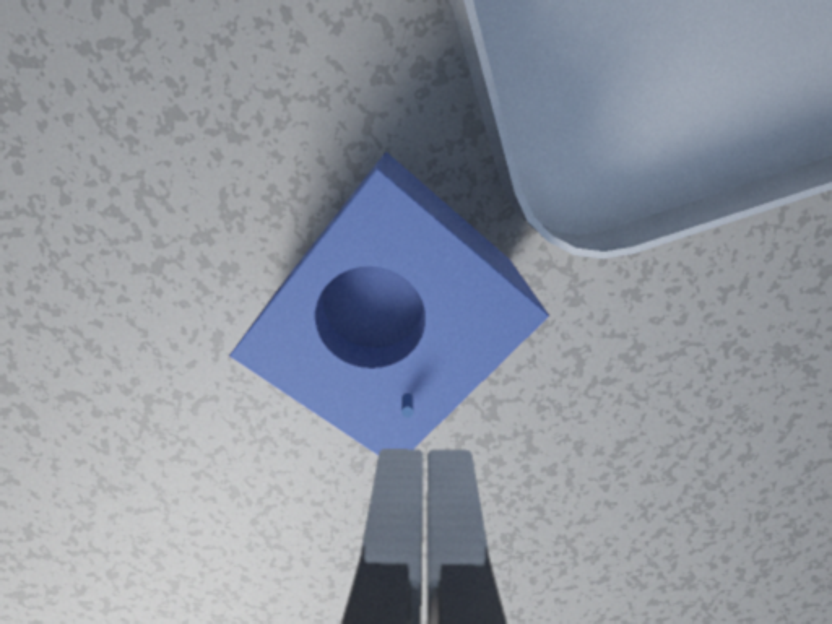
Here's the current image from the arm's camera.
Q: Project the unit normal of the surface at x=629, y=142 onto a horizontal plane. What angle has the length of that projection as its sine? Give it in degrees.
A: approx. 0°
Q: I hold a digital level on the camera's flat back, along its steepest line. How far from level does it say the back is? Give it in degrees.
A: approx. 22°
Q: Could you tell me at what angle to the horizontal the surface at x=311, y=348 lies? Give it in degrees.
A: approx. 0°
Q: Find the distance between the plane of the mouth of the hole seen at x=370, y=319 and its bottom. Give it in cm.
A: approx. 1.7cm
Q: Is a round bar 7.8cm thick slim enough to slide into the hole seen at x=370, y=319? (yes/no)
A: no
